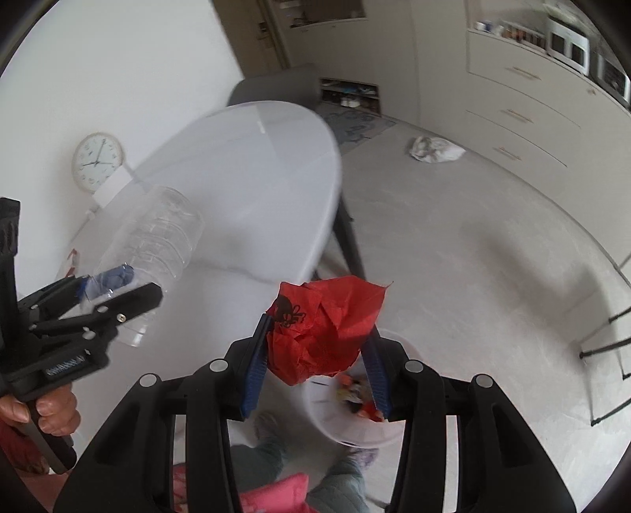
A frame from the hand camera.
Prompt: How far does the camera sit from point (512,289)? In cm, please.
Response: Roughly 89.0 centimeters from the viewpoint.

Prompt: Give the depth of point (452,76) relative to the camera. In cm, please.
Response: I'd estimate 106.7 centimeters.

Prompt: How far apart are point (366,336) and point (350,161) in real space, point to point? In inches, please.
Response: That's roughly 66.8 inches.

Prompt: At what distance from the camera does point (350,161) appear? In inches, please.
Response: 63.6 inches, roughly.

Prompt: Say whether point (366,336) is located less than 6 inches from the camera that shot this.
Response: yes

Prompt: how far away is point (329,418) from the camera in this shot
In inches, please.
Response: It's about 18.2 inches away.

